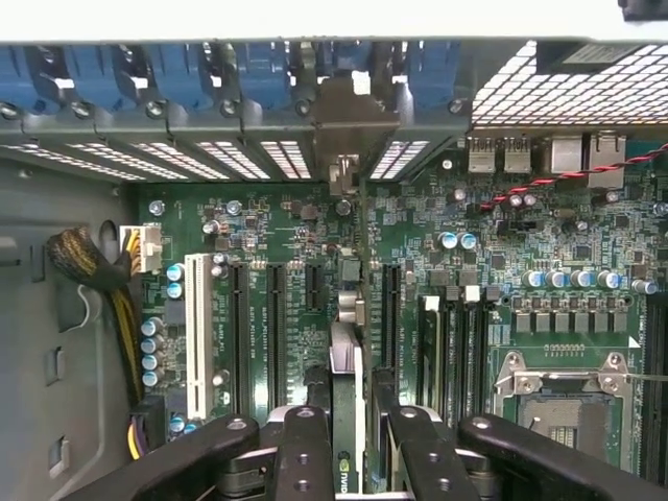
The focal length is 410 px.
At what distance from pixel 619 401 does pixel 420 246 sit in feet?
0.457

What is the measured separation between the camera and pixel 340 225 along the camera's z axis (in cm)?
22.0

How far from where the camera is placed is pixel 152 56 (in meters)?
0.095

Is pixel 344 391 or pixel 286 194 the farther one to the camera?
pixel 286 194

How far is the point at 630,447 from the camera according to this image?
22.3 cm

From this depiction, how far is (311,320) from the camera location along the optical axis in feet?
0.727

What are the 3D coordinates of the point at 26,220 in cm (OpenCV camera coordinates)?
(-11.3, -1.3, 15.0)

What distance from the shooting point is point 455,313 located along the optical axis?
8.50 inches

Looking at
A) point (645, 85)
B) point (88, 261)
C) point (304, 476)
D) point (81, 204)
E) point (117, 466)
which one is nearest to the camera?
point (304, 476)

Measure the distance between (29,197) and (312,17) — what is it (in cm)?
13.8

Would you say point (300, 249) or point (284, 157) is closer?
point (284, 157)

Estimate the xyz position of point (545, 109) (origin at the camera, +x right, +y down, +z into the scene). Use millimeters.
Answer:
(81, -56, 155)

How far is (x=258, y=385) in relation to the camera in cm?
22.3

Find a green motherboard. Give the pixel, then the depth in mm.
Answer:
(522, 241), 219 mm

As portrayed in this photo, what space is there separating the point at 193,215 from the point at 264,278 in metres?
0.051

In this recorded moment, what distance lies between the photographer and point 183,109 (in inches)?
4.34

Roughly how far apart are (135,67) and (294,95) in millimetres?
41

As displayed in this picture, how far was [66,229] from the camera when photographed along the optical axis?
0.566 ft
